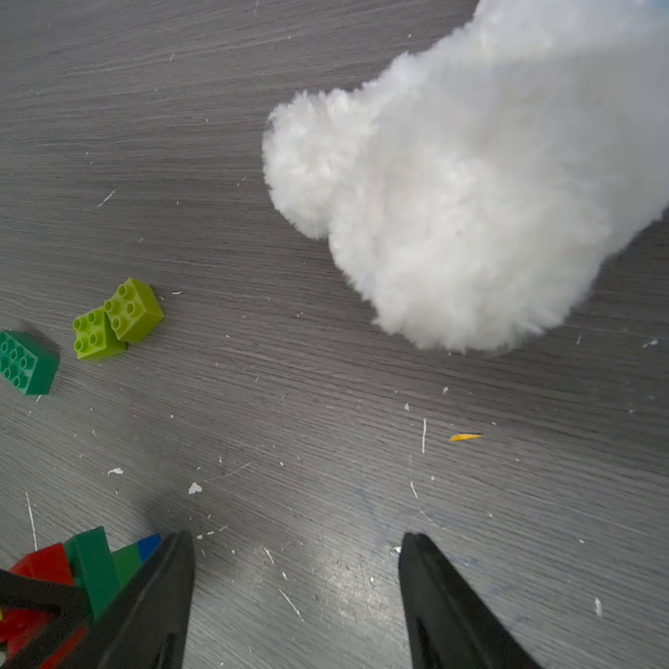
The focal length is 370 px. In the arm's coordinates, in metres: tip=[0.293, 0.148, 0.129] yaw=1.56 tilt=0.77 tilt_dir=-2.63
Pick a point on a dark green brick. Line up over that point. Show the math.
Dark green brick: pixel (22, 362)
Going straight down, the gripper lands at: (402, 479)
Offset right in the picture ≈ -0.310 m
Offset up in the picture ≈ 0.070 m
Picture right, in the arm's axes = (cos(yaw), sin(yaw)) = (cos(1.56), sin(1.56)) = (0.011, 1.000)
Picture up, in the arm's axes = (-sin(yaw), cos(yaw)) = (-1.000, 0.011)
Move = offset right × picture right + offset up × picture up = -0.310 × (0.011, 1.000) + 0.070 × (-1.000, 0.011) = (-0.073, -0.309) m
Target = tip + move = (0.293, 0.148) + (-0.073, -0.309) = (0.220, -0.161) m
Distance to move = √((-0.073)² + (-0.309)²) = 0.318 m
Lined up before the move (within 0.02 m)? 0.318 ≥ 0.02, so no
